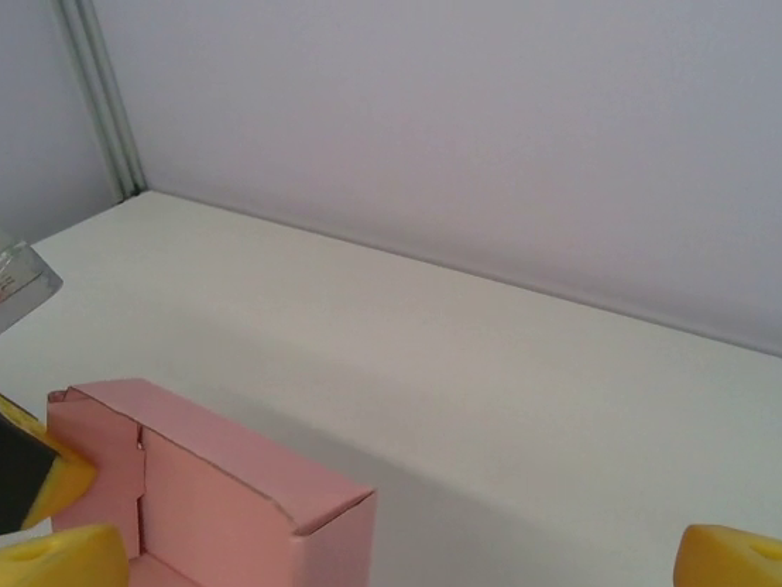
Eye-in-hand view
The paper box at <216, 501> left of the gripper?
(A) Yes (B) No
A
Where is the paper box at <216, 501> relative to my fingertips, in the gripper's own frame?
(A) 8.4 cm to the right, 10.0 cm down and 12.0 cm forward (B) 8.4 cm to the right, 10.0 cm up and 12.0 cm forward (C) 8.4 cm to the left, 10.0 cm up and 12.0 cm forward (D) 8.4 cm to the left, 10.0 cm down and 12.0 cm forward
D
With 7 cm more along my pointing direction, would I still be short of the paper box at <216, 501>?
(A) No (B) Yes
B
